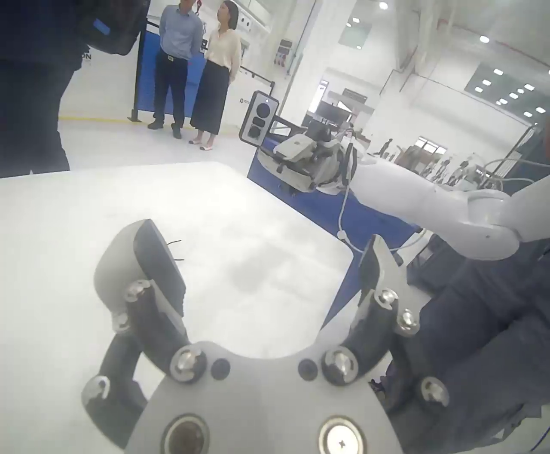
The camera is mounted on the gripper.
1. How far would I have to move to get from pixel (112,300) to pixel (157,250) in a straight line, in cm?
approx 2.8 cm
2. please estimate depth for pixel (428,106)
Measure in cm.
Estimated at 451.2 cm.
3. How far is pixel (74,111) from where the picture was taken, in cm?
224.7 cm, roughly.
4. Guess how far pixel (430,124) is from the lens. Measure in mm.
I'd estimate 4601 mm.
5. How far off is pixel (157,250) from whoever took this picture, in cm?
Looks like 9.8 cm.
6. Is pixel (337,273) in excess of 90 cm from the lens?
no
